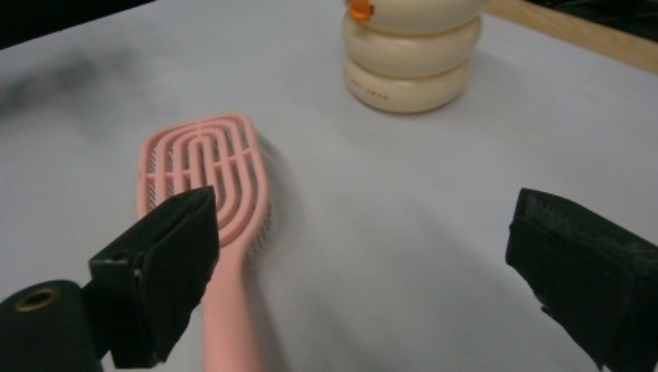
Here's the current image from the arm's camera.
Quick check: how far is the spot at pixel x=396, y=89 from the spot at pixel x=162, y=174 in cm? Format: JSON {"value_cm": 16.7}
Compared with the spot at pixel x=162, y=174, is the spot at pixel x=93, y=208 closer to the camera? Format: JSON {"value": false}
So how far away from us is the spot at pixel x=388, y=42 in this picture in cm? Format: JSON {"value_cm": 22.1}
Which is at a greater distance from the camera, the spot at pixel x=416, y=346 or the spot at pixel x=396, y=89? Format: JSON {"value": "spot at pixel x=396, y=89"}
